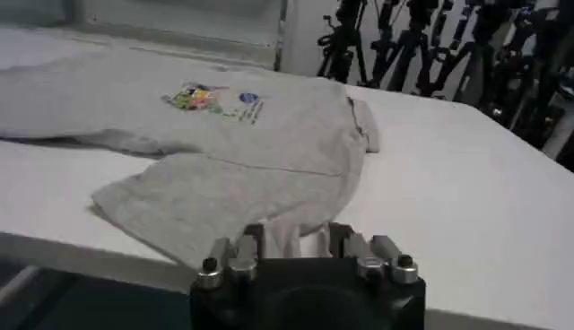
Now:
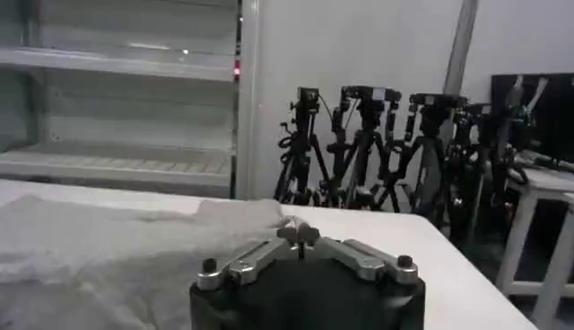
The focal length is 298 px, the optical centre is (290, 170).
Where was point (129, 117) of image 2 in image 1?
out of view
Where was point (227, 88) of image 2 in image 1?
out of view
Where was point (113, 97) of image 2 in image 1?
out of view
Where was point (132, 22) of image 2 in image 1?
out of view
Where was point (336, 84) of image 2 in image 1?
out of view
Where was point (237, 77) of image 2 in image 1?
out of view
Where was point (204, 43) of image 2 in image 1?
out of view
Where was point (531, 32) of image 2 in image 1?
out of view
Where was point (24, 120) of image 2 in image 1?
out of view
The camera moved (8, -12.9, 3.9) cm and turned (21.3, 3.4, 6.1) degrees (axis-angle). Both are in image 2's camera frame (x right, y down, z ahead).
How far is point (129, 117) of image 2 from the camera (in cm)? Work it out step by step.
Match in image 1: out of view, so can't triangulate
Depth: about 135.5 cm
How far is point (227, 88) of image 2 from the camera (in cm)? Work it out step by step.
Match in image 1: out of view, so can't triangulate
Depth: about 135.1 cm
